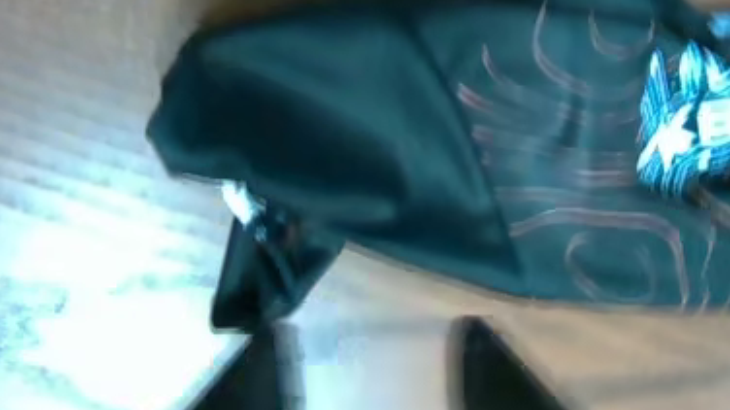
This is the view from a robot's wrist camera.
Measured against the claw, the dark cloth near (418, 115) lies right.
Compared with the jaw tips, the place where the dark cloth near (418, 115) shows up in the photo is higher.
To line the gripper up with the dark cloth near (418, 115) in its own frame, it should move 16 mm right and 23 mm down.
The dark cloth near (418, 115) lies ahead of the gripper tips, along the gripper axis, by 132 mm.
